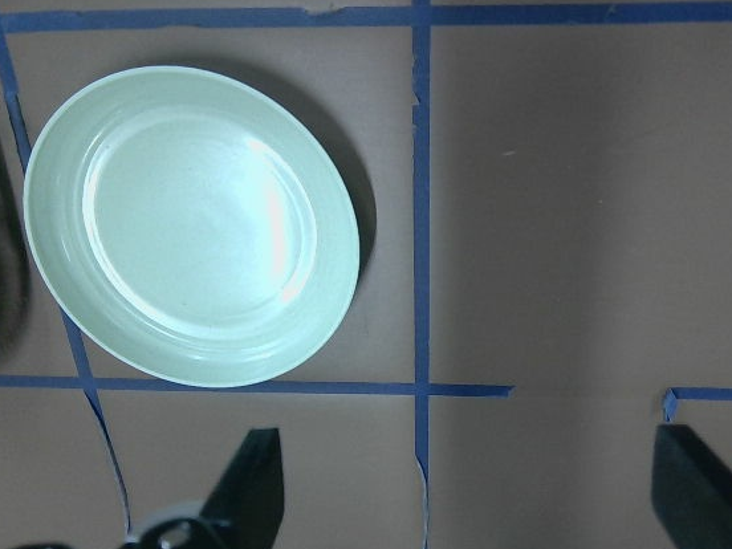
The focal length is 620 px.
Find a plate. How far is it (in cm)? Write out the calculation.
Position in the image: (191, 227)
Edges: (66, 101), (316, 351)
Size in pixels = √((316 - 66)² + (351 - 101)²) = 354 px
Actual size ≈ 19.5 cm
Distance from the camera = focal length · actual size / size in pixels = 620 · 19.5 / 354 = 34.2 cm
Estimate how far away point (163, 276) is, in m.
0.393
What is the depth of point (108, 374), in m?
0.434
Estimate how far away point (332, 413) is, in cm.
44.0
